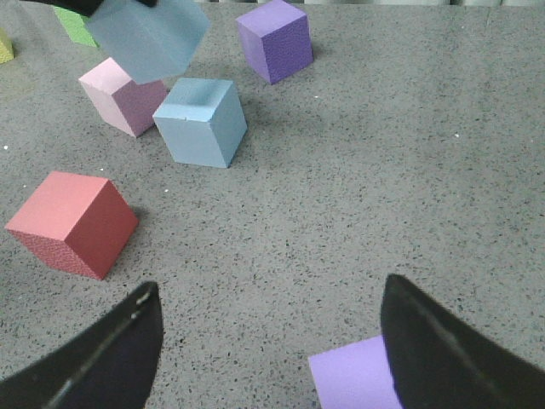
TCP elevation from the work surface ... 17.8 cm
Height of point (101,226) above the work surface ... 3.7 cm
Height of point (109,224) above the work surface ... 3.1 cm
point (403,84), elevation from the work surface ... 0.0 cm
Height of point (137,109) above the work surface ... 2.8 cm
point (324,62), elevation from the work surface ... 0.0 cm
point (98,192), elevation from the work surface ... 5.9 cm
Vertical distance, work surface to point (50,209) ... 6.0 cm
